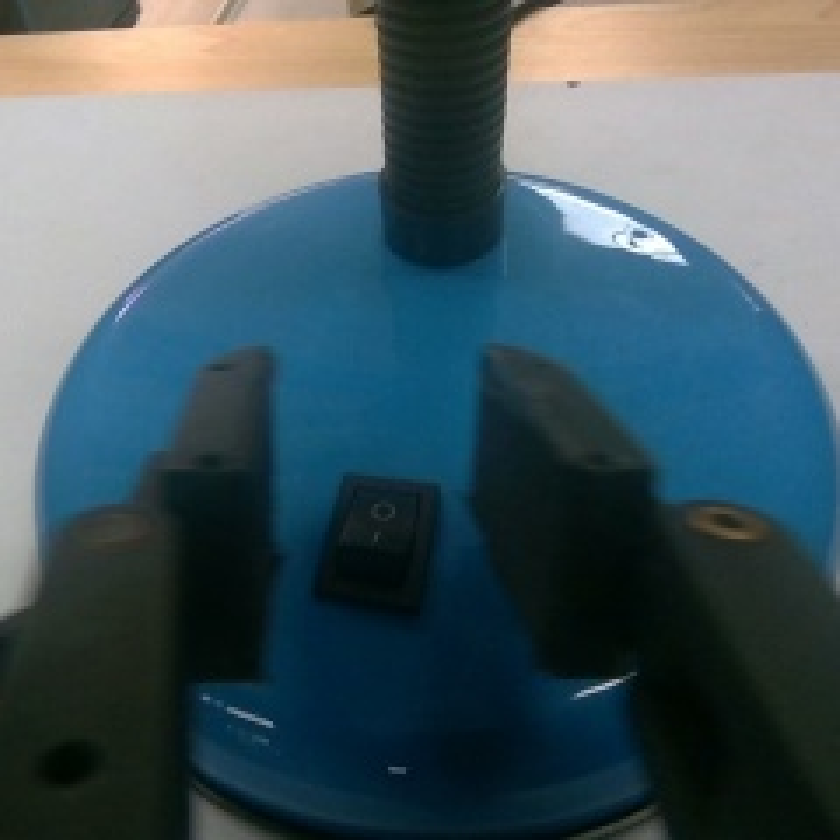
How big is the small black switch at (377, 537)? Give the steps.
Physical size ≈ 2.0 cm
Edge pixels: (367, 604), (387, 479)
Apparent size = √((387 - 367)² + (604 - 479)²) = 127 px
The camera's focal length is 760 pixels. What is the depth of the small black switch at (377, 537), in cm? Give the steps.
Distance from the camera = focal length · physical size / apparent size = 760 · 2.0 / 127 = 12.0 cm
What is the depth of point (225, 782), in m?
0.107
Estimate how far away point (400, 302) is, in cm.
14.5
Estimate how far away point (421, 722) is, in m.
0.099
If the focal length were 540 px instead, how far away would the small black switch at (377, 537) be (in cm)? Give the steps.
Distance from the camera = focal length · physical size / apparent size = 540 · 2.0 / 127 = 8.5 cm
